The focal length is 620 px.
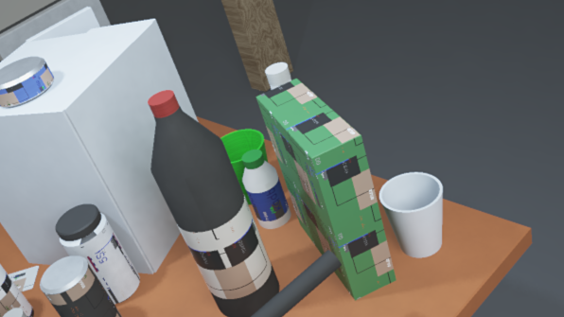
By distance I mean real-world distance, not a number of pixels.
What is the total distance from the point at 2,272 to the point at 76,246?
5.43 inches

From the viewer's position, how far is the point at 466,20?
8.950 ft

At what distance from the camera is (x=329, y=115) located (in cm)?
69.5

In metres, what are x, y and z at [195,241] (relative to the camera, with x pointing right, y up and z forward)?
(-0.101, -0.097, 0.713)

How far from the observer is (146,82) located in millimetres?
894

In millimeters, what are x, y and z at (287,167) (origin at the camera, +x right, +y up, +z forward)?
(6, -11, 794)

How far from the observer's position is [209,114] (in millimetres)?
2696

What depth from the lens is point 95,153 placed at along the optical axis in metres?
0.791

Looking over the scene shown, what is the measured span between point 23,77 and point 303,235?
0.438 m

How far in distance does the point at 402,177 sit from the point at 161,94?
327 millimetres

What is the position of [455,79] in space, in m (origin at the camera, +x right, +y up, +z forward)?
(0.647, 0.293, 2.366)

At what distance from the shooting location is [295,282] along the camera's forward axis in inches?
25.63

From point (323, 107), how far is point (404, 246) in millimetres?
215

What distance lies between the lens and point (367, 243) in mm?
724

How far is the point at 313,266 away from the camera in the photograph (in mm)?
657

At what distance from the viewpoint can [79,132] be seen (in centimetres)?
76.5

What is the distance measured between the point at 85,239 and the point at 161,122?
0.248 metres
